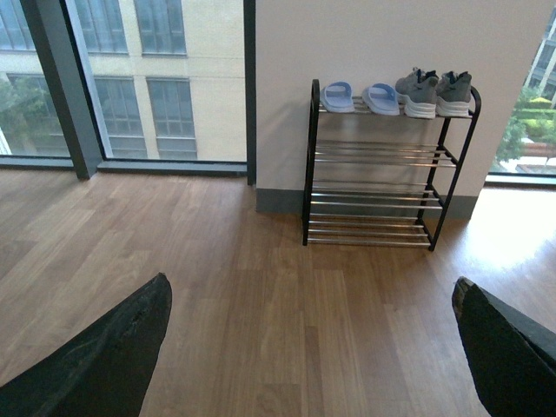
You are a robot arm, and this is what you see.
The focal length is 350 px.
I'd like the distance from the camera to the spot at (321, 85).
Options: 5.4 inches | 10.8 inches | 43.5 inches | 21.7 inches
43.5 inches
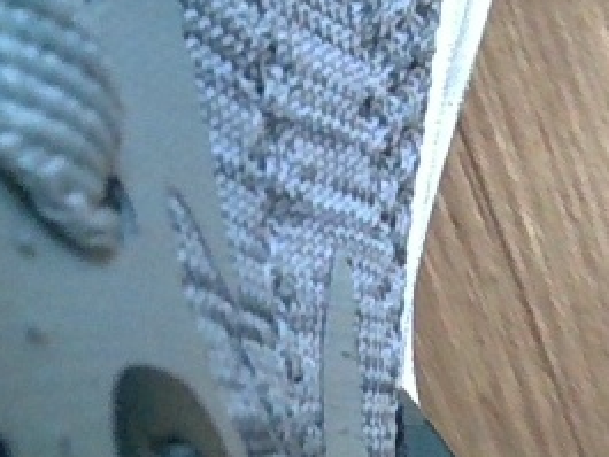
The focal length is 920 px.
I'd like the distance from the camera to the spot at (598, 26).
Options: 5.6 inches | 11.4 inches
5.6 inches
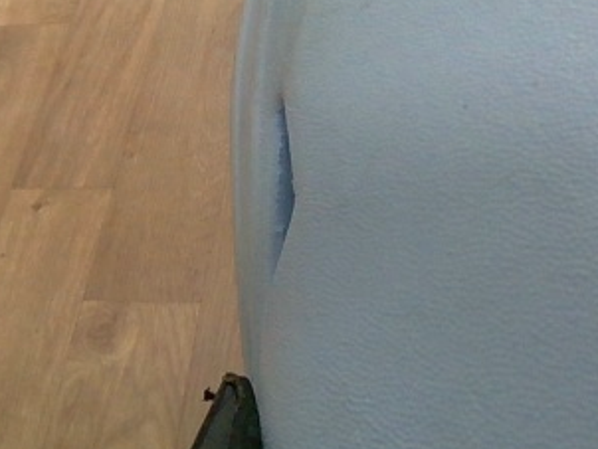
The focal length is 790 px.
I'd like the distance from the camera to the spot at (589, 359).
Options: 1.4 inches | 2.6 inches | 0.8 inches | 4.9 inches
2.6 inches
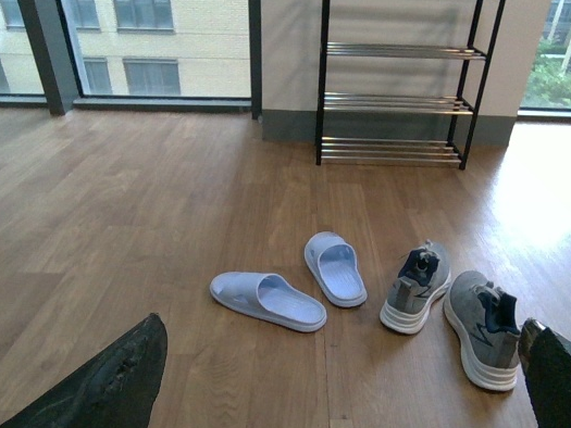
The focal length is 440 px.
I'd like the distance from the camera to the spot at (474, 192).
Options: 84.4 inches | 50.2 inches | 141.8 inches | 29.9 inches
50.2 inches
